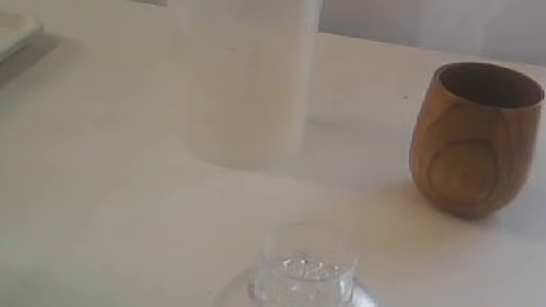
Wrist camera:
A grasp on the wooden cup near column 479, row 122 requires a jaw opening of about 71 millimetres.
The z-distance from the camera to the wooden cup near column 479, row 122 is 438 millimetres.
